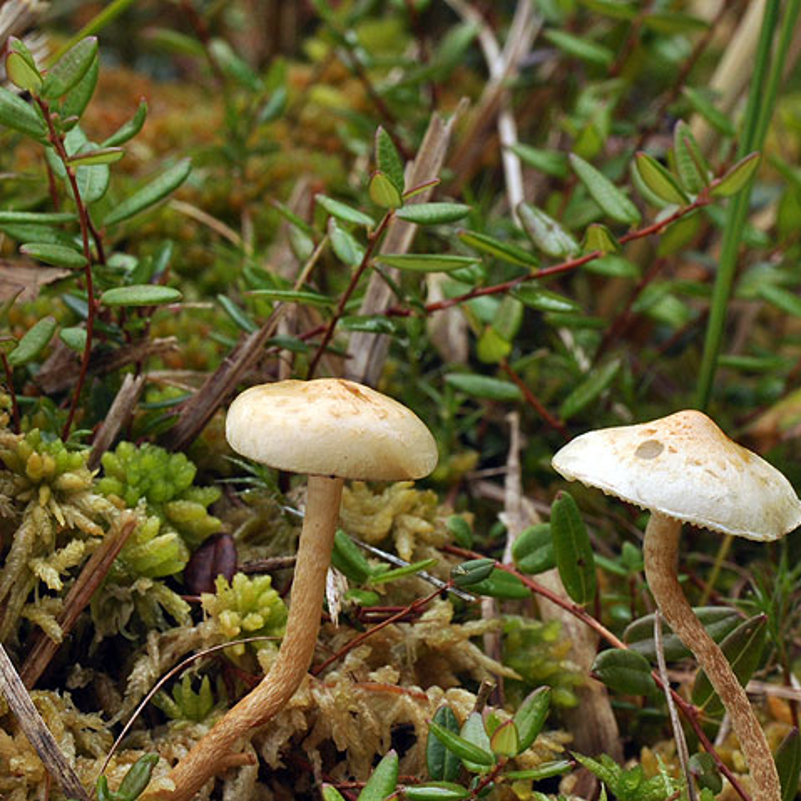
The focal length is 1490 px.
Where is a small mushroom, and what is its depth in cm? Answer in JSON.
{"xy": [711, 502], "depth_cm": 17.6}
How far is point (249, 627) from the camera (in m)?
0.206
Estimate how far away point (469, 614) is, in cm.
22.8
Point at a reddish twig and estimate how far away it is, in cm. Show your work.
Location: (348, 293)
Endpoints: (306, 377), (392, 209)
Size in the image = √((392 − 306)² + (377 − 209)²) = 189 px
True size ≈ 2.7 cm
Depth = focal length × true size / size in the image = 1490 × 2.7 / 189 = 21.3 cm
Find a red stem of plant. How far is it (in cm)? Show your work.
Location: (86, 266)
Endpoints: (39, 99), (69, 433)
Size in the image = √((69 − 39)² + (433 − 99)²) = 335 px
True size ≈ 4.7 cm
Depth = focal length × true size / size in the image = 1490 × 4.7 / 335 = 20.9 cm
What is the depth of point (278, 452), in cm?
17.2
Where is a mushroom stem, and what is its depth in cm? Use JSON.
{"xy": [290, 649], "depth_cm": 19.1}
